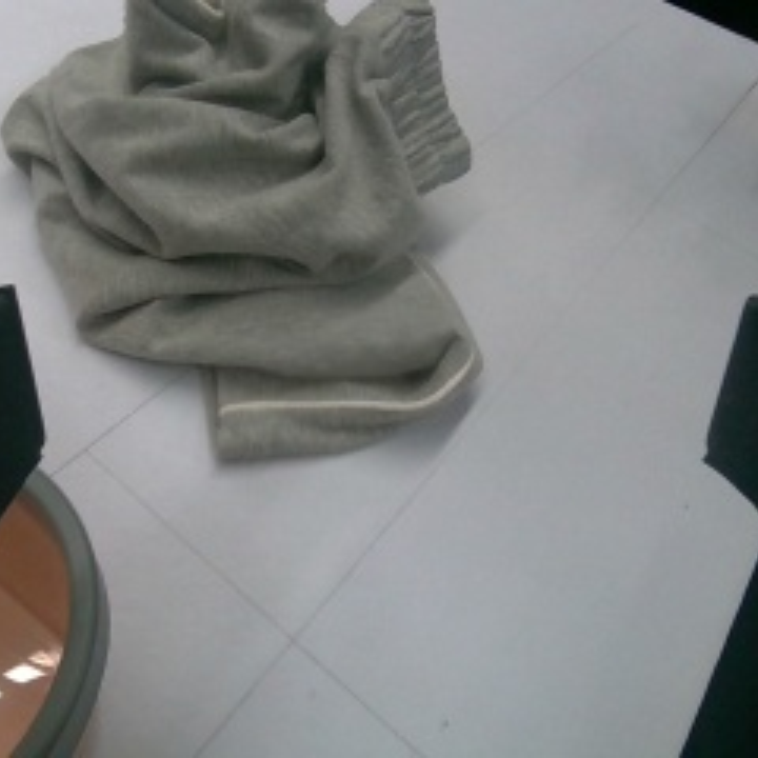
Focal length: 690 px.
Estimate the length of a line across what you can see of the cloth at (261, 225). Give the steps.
Real size: about 14.7 cm
Edge pixels: (43, 236), (422, 218)
Size in the image = sqrt((422 - 43)^2 + (236 - 218)^2) = 379 px
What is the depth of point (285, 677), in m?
0.196
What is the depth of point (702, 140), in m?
0.413
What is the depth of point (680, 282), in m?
0.331
